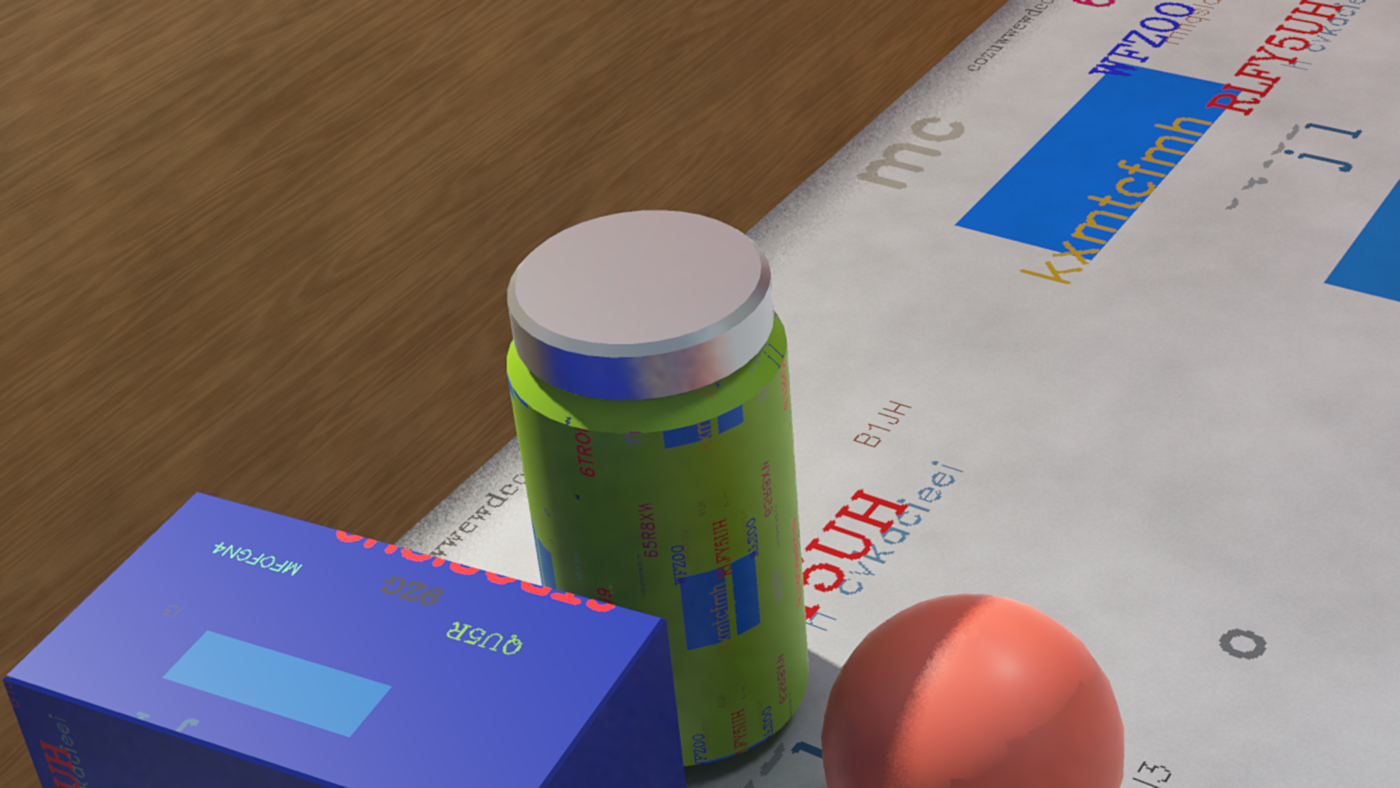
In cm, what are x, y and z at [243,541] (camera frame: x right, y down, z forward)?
(-10.1, 3.3, 46.8)

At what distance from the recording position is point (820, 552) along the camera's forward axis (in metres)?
0.580

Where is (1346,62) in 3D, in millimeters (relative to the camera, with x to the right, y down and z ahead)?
(239, -123, 783)

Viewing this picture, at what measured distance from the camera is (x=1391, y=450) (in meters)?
0.596

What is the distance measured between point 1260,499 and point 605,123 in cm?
51.9

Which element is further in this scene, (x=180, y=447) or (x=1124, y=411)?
(x=180, y=447)

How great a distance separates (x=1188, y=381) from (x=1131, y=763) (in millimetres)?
159

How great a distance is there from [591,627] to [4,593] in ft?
1.383

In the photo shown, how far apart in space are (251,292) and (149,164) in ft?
0.272

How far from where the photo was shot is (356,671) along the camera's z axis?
43.1cm

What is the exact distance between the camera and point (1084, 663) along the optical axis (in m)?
0.456

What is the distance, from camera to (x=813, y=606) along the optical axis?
562 mm

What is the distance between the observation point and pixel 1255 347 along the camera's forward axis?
25.25 inches

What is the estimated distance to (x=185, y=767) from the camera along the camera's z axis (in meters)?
0.425

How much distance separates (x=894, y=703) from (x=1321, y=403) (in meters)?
0.229

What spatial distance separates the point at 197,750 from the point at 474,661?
57 millimetres

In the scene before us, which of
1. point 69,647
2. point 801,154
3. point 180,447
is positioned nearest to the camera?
point 69,647

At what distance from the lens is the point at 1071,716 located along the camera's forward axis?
44.4 cm

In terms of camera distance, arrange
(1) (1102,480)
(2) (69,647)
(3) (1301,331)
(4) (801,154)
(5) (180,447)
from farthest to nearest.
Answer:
(4) (801,154) > (5) (180,447) > (3) (1301,331) > (1) (1102,480) > (2) (69,647)

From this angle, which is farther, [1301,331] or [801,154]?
[801,154]

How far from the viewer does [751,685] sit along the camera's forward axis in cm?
50.2

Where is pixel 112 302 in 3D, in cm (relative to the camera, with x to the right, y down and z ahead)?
(-21.9, -3.4, 79.1)

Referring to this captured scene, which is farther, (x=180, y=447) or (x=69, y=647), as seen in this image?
(x=180, y=447)
